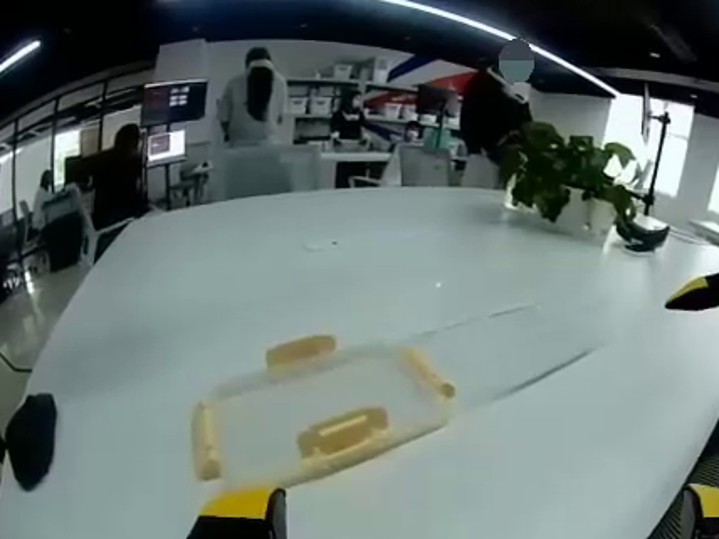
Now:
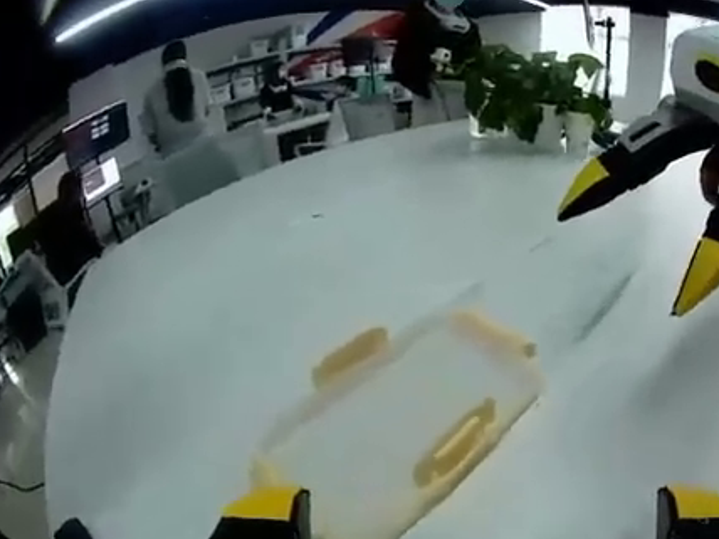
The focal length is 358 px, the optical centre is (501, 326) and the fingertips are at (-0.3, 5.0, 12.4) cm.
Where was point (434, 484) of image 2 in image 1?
[315, 458]
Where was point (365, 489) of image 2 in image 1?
[268, 448]
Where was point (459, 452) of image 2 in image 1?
[342, 439]
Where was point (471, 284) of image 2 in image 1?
[429, 330]
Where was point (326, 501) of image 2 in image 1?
[233, 444]
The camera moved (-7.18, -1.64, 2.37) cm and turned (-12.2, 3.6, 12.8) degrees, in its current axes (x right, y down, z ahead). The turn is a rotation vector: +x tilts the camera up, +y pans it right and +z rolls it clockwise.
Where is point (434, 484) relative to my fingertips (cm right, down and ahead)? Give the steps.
Same point in image 1: (315, 458)
Lens distortion: too large to triangulate
Estimated depth ≈ 16.7 cm
Right of the camera ≈ -3.4 cm
Down from the camera ≈ 8.0 cm
Offset = (right, down, depth) − fingertips = (-3.4, 8.0, 16.7) − (-0.3, 5.0, 12.4) = (-3.1, 3.0, 4.3) cm
Between the fingers? no
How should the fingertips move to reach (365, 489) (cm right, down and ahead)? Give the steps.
Same point in image 1: (268, 448)
Lens distortion: too large to triangulate
Estimated depth ≈ 17.1 cm
Right of the camera ≈ -7.5 cm
Down from the camera ≈ 8.9 cm
Offset = (right, down, depth) − fingertips = (-7.5, 8.9, 17.1) − (-0.3, 5.0, 12.4) = (-7.2, 3.9, 4.7) cm
Between the fingers? no
